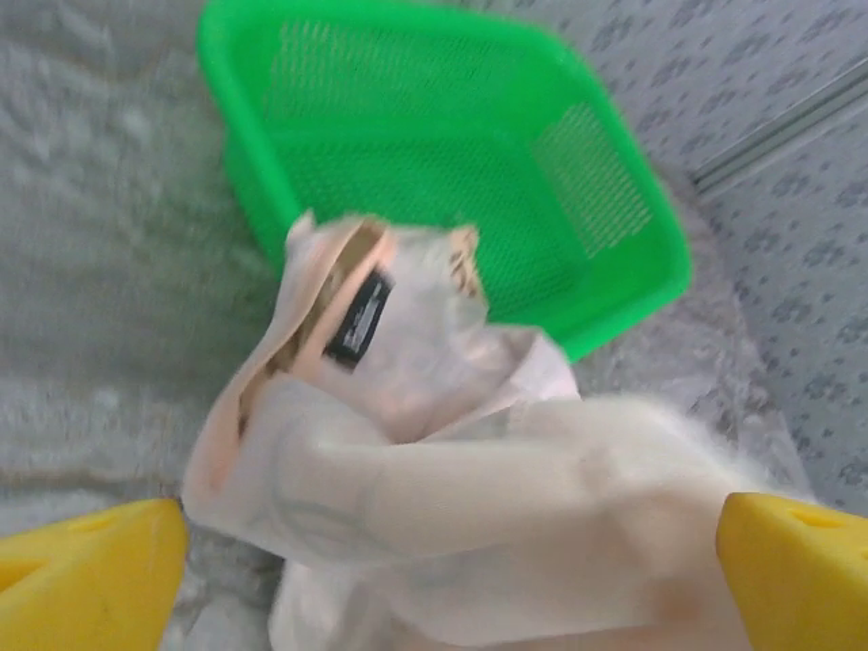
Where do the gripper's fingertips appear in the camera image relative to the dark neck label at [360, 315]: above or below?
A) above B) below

B) below

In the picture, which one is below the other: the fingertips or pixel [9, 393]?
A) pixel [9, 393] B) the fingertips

B) the fingertips

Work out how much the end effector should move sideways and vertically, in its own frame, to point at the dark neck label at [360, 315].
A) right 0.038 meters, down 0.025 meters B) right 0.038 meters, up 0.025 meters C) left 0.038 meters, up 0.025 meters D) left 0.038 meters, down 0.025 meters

D) left 0.038 meters, down 0.025 meters

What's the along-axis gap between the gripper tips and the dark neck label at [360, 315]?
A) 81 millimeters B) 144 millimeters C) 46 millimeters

B) 144 millimeters

